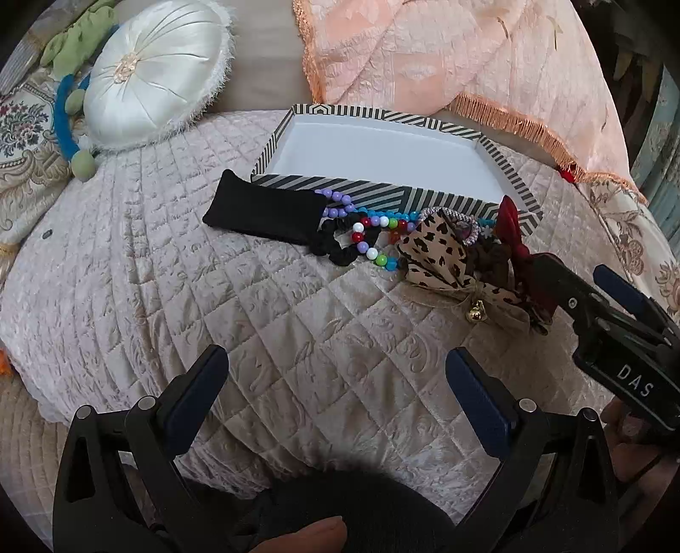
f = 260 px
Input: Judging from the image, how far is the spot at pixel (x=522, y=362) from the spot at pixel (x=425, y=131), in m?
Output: Straight line: 0.431 m.
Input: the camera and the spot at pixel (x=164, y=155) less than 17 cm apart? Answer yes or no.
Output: No
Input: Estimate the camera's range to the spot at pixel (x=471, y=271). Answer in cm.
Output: 22.0 cm, roughly.
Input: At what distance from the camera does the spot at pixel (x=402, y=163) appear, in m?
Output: That's 0.361 m.
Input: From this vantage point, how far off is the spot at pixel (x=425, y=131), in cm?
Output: That's 42.4 cm.
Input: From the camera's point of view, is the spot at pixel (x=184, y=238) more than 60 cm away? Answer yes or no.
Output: No
